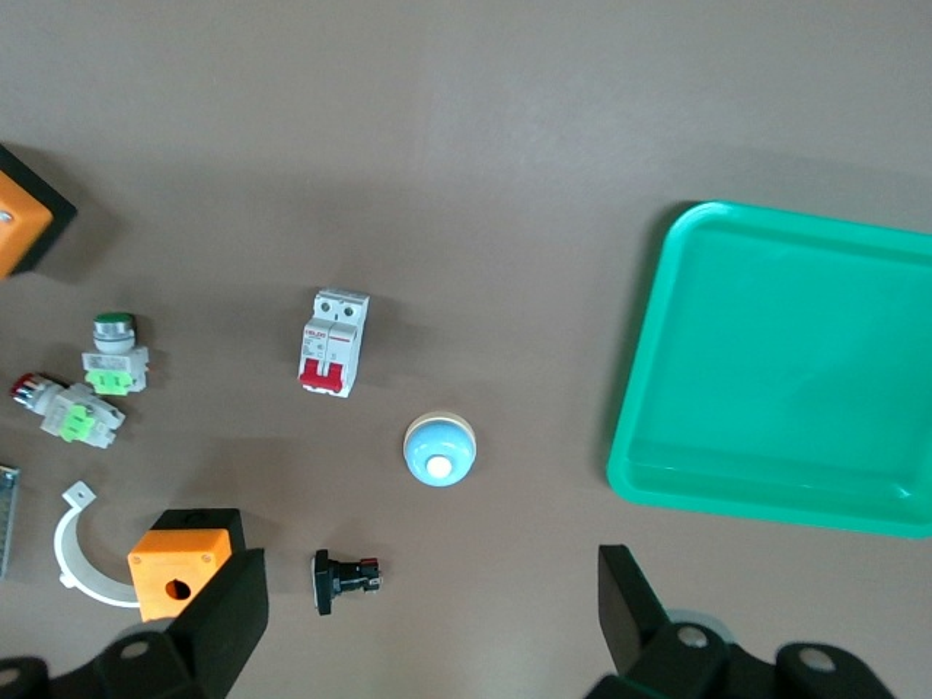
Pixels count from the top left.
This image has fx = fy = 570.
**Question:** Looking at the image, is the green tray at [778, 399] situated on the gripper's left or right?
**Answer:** To bring the tool in line with the green tray, nudge it right.

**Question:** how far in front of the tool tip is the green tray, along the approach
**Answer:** The gripper's remaining advance to be level with the green tray is 0.334 metres.

